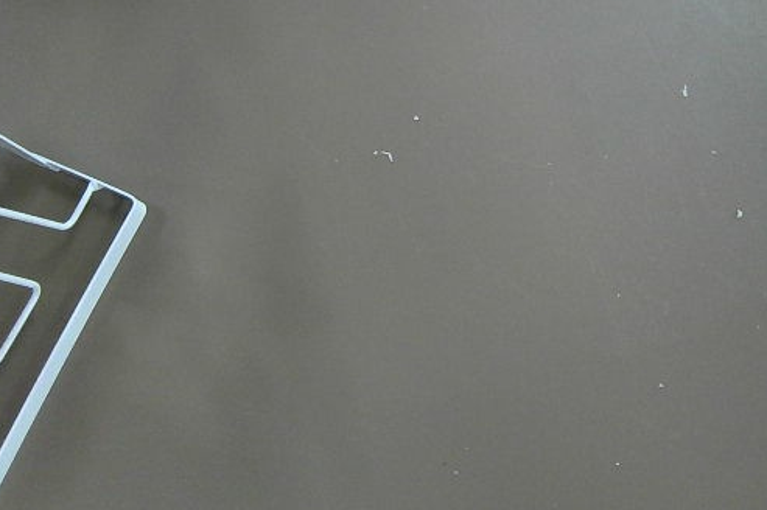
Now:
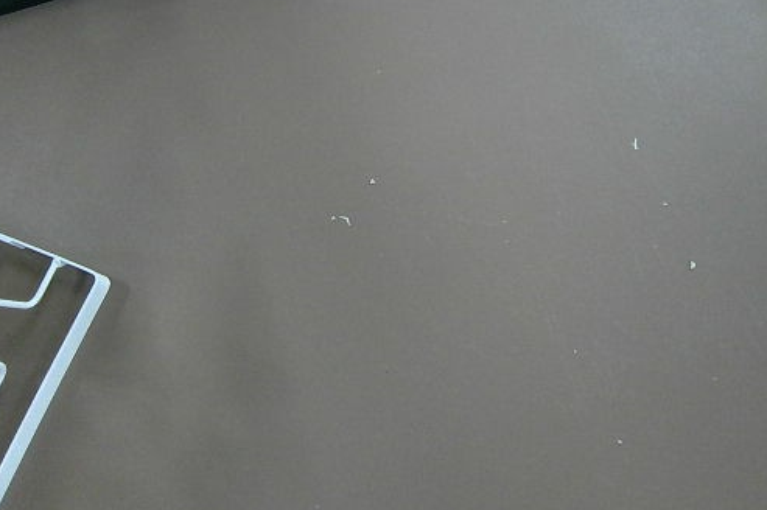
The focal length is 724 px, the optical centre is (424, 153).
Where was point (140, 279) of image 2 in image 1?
[178, 205]
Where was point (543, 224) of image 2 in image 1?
[589, 167]
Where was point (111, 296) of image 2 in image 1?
[147, 222]
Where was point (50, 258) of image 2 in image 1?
[86, 182]
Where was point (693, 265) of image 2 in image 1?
[740, 214]
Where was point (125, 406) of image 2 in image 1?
[162, 331]
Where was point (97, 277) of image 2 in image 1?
[134, 202]
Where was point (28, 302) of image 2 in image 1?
[64, 223]
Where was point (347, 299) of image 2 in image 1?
[389, 233]
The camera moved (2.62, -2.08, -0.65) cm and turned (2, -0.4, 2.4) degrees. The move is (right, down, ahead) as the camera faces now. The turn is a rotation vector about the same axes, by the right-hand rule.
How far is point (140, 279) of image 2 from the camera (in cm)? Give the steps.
Match in image 1: (178, 205)
Lens distortion: small
Without the rotation = (178, 205) rotated by (-2, 0.4, -2.4) degrees = (186, 240)
Parallax in x = 186 − 140 = 46 px
Pixels from centre = 186 − 424 = -238 px
Depth = (focal length × move right − pixels from centre × move ahead) / parallax = (724 × 2.62 − (-238) × (-0.65)) / 46 = (1896.88 − 154.7) / 46 = 1742.18 / 46 = 37.9 cm
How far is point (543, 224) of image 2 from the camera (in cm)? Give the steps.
Match in image 1: (589, 167)
Lens distortion: small
Without the rotation = (589, 167) rotated by (-2, 0.4, -2.4) degrees = (595, 185)
Parallax in x = 595 − 543 = 52 px
Pixels from centre = 595 − 424 = 171 px
Depth = (focal length × move right − pixels from centre × move ahead) / parallax = (724 × 2.62 − 171 × (-0.65)) / 52 = (1896.88 − (-111.15)) / 52 = 2008.03 / 52 = 38.6 cm
